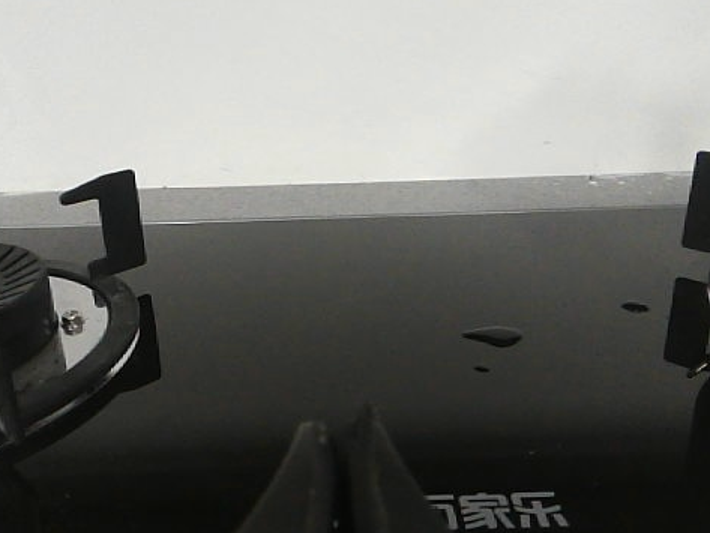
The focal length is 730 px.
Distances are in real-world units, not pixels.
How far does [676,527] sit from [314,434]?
0.16 meters

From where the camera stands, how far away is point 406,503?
0.267 feet

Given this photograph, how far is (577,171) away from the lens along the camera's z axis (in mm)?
572

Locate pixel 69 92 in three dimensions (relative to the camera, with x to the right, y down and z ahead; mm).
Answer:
(-203, -124, 523)

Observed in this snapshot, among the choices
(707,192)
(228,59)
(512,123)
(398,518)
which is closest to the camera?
(398,518)

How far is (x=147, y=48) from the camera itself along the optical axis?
0.51 m

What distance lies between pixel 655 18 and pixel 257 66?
0.937 ft

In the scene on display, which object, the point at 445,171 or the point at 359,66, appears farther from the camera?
the point at 445,171

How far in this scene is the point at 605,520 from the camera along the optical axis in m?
0.22

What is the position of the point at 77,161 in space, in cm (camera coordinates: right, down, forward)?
(-20.6, -7.8, 54.4)

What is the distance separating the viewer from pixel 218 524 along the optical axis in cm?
22.2

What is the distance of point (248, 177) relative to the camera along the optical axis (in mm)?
557

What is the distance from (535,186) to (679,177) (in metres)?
0.12

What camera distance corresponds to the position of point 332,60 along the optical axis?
0.53 meters

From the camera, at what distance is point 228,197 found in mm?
533

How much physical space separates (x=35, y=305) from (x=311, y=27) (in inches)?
11.80

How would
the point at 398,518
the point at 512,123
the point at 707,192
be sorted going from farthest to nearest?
1. the point at 512,123
2. the point at 707,192
3. the point at 398,518

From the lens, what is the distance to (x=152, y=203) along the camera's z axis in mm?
521

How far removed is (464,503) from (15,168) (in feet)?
1.47

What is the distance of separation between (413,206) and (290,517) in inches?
17.08

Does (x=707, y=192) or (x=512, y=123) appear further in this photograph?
(x=512, y=123)

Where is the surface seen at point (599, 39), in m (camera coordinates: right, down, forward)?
(0.176, -0.163, 0.535)
